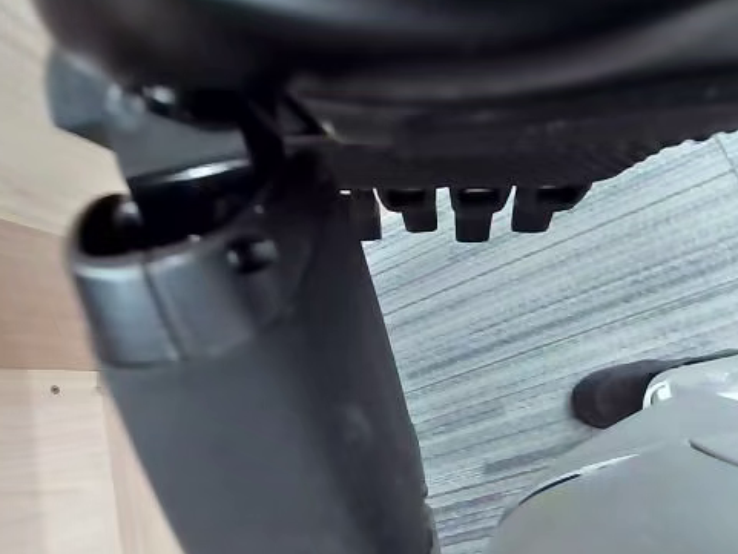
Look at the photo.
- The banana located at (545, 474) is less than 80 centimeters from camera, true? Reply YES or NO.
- no banana in view
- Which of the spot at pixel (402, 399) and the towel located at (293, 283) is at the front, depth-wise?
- no towel visible
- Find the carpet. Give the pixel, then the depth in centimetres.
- (642, 273), 53.6 centimeters
